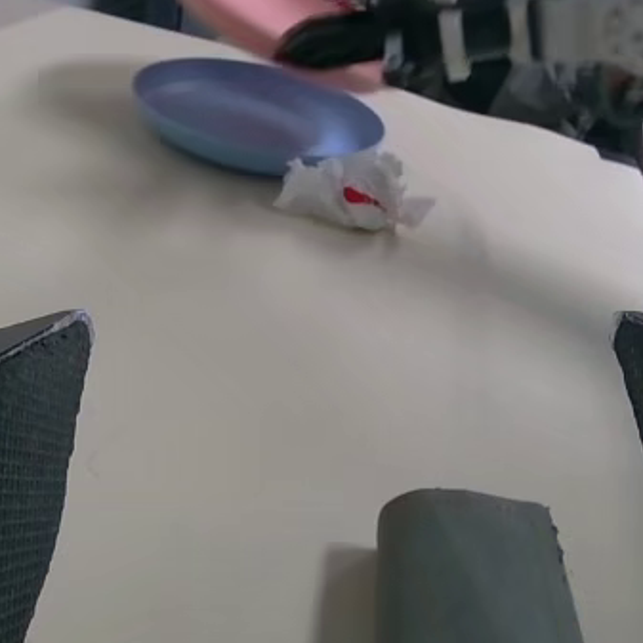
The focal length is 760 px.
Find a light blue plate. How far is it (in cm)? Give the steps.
Position in the image: (241, 115)
Opposite edges: (135, 94), (377, 143)
Apparent size = √((377 − 135)² + (143 − 94)²) = 247 px
Actual size ≈ 18.2 cm
Distance = focal length × actual size / apparent size = 760 × 18.2 / 247 = 56.0 cm
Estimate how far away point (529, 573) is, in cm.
22.1
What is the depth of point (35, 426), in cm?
8.2
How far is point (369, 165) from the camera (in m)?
0.469
